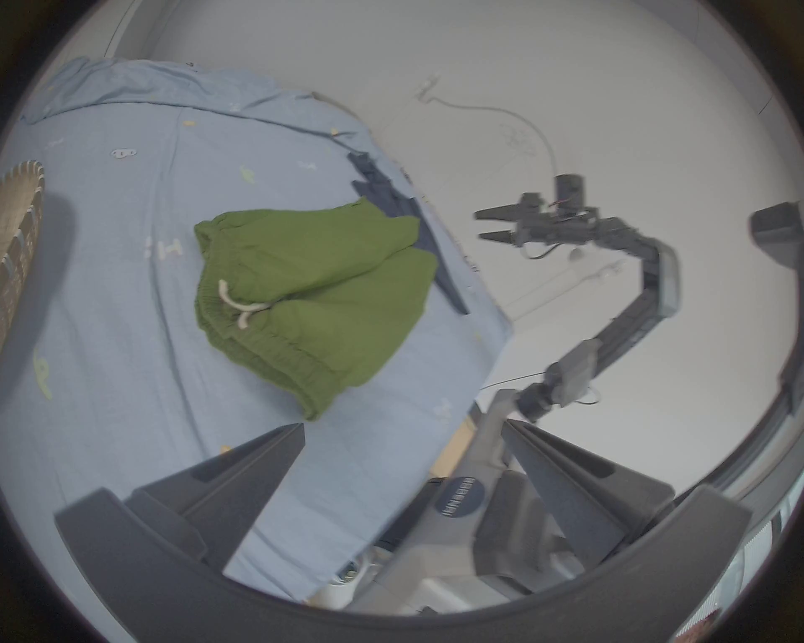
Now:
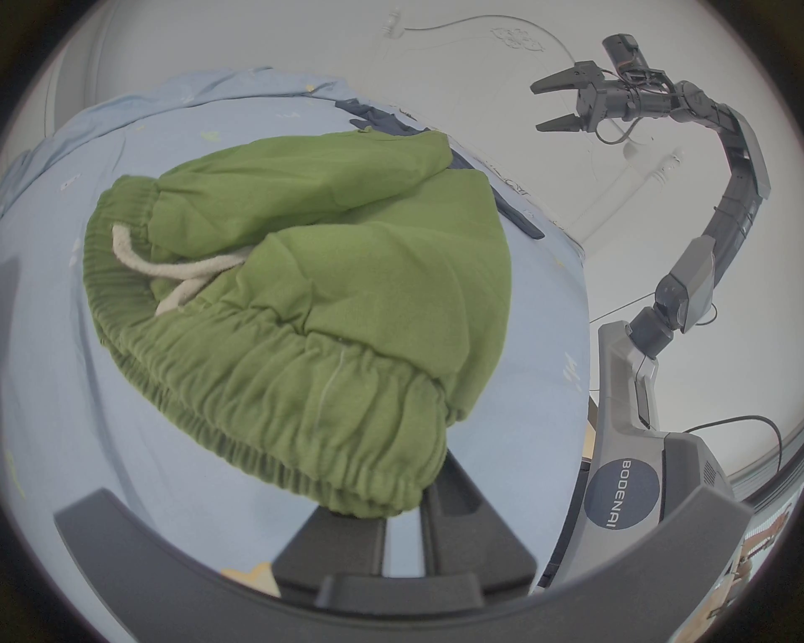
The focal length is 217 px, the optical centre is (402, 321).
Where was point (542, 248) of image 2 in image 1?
[465, 321]
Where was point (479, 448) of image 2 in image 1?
[358, 426]
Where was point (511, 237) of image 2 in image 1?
[435, 311]
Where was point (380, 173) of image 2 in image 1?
[349, 266]
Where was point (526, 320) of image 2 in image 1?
[417, 371]
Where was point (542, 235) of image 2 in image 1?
[468, 312]
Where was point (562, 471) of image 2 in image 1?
[412, 464]
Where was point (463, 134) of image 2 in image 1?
[444, 207]
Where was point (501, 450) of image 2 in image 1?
[370, 433]
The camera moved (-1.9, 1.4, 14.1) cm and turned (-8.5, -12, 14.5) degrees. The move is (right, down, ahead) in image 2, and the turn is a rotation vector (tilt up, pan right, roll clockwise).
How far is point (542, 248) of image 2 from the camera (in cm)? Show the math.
Match in image 1: (465, 321)
Lens distortion: too large to triangulate
Estimated depth ≈ 40.7 cm
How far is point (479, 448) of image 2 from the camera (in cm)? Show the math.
Match in image 1: (358, 426)
Lens distortion: too large to triangulate
Estimated depth ≈ 11.5 cm
